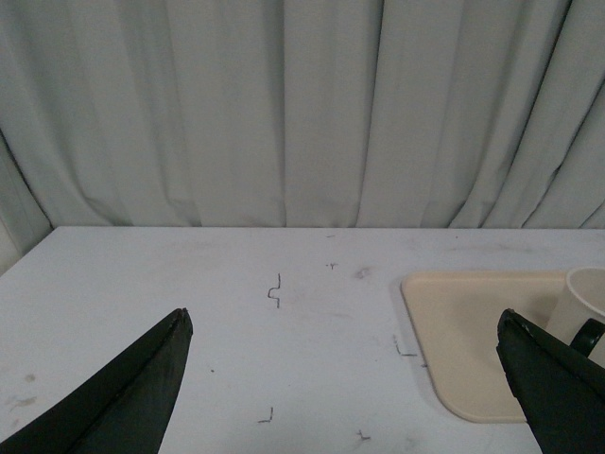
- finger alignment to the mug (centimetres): 26.1 right, 19.1 down
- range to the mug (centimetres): 36.6
